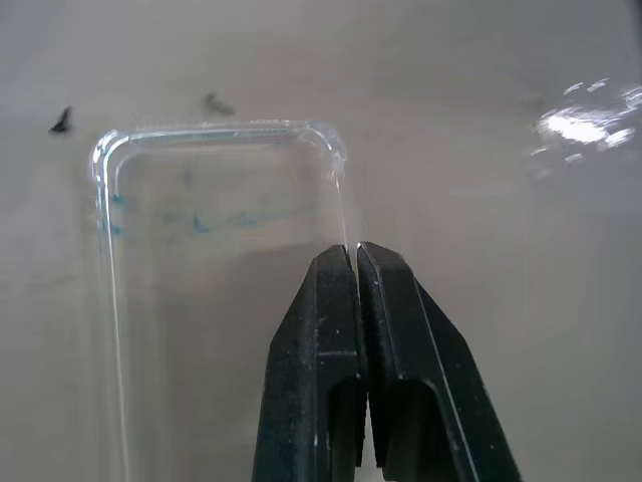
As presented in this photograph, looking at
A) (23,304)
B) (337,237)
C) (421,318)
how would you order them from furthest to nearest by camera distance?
(337,237) > (23,304) > (421,318)

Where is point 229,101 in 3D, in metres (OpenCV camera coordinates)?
(-0.028, -0.043, 0.121)

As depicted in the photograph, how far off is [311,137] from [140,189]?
0.175 ft

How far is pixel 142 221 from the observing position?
106 millimetres

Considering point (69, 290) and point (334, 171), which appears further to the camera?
point (334, 171)

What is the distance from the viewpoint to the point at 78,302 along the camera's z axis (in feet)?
0.323

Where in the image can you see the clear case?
(216,292)

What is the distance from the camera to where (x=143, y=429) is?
0.319 feet

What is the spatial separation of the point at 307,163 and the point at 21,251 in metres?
0.080

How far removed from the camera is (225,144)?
0.387 ft

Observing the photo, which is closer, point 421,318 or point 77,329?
point 421,318

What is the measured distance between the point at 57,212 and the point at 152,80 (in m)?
0.046

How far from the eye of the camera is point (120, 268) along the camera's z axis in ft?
0.337

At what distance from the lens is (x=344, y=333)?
64 mm

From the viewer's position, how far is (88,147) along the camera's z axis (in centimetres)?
10.6

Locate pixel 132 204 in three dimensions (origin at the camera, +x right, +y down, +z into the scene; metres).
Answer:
(-0.051, -0.010, 0.106)

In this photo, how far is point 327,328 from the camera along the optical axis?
65 mm

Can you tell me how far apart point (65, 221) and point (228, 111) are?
0.179 feet
